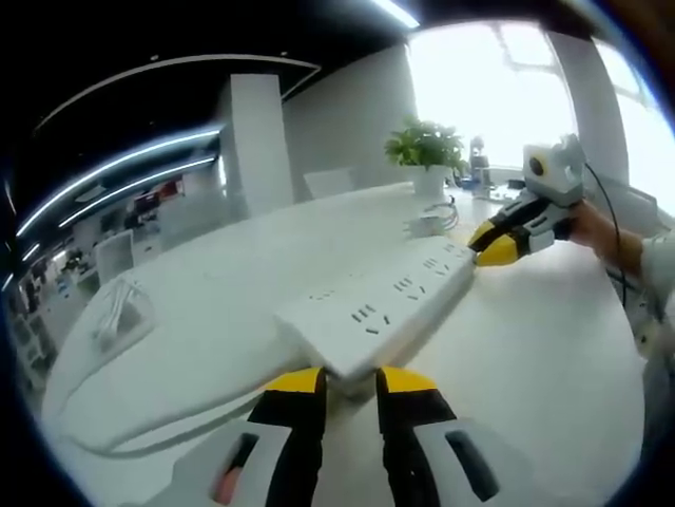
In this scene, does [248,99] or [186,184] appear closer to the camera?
[248,99]

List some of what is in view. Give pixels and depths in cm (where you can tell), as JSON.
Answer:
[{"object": "potted plant", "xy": [422, 148], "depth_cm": 75.7}, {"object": "white desk", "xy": [550, 359]}, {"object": "charger", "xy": [422, 225], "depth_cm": 34.3}, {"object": "long white power strip", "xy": [374, 313], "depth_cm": 14.1}]

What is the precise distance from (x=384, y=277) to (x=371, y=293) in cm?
2.3

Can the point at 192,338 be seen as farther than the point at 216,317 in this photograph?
No

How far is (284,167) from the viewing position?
259.0 centimetres

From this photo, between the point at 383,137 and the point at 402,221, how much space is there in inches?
89.02

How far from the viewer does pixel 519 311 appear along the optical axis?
15.4cm

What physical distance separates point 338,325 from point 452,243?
0.557ft

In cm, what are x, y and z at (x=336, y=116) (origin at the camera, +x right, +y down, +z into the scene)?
(-13.4, -198.4, 246.9)

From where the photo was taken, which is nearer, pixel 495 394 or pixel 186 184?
pixel 495 394

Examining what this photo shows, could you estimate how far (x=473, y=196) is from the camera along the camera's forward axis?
0.712 meters

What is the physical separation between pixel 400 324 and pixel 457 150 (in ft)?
3.002

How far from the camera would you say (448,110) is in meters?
1.638

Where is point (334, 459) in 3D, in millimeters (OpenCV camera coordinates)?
(-6, 95, 80)

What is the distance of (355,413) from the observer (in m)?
0.107

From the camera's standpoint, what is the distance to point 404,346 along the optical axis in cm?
13.3

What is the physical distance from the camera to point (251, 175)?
2320 millimetres

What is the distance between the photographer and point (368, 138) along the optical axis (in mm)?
2363
